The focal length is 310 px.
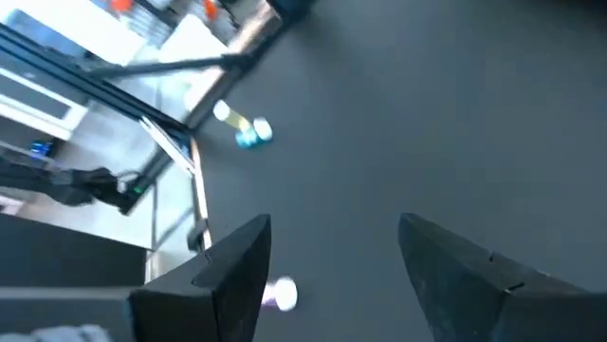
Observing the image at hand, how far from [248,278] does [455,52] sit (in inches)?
13.51

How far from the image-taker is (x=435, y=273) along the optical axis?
0.263ft

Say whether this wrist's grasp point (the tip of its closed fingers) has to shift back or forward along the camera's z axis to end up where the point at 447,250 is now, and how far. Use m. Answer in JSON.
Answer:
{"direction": "back", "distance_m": 0.034}

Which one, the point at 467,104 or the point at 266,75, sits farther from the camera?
the point at 266,75

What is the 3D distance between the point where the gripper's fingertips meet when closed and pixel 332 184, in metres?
0.261

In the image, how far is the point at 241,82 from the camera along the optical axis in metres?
0.642

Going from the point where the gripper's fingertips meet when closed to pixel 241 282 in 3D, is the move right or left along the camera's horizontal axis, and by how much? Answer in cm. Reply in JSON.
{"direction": "left", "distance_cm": 2.5}

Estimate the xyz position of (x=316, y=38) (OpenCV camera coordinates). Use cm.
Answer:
(2.0, -22.6, 51.7)

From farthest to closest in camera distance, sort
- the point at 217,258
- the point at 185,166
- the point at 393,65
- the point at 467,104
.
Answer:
the point at 185,166 → the point at 393,65 → the point at 467,104 → the point at 217,258

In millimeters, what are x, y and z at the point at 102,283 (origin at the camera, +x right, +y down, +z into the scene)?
(-1297, 714, 1948)

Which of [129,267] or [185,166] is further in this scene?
[129,267]

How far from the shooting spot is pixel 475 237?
0.810 feet

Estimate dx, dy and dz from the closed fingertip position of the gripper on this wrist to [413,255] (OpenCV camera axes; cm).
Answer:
(2.3, 0.7, -1.6)

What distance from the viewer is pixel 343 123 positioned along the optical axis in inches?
15.64

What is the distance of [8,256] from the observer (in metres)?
1.708

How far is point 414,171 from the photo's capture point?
0.305 metres

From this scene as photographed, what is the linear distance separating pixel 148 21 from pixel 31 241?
1642 mm

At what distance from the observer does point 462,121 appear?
11.54 inches

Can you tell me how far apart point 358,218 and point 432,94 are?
0.508ft

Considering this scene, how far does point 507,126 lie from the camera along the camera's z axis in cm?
26.4

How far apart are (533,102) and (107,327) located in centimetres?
32.1

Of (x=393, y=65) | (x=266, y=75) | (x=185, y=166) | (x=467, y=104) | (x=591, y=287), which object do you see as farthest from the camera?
(x=185, y=166)

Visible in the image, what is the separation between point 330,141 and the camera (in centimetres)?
40.1

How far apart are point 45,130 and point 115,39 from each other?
1706 millimetres

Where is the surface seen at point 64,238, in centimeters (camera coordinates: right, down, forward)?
(-158.8, 44.1, 200.6)

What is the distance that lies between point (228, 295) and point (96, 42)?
536.5 cm

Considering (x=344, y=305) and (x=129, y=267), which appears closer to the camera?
(x=344, y=305)
